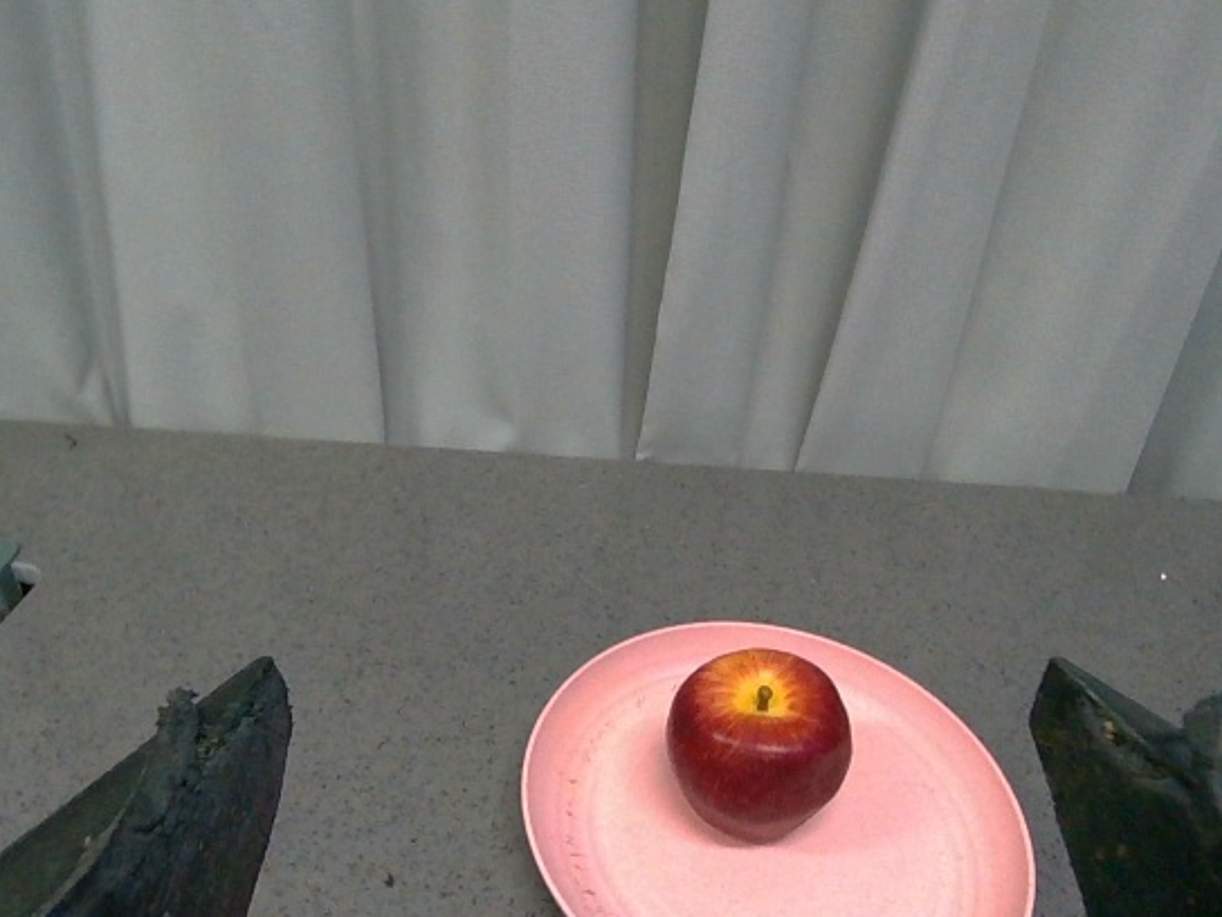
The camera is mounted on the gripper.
estimated width of the apple at 758,724 - 0.080 metres
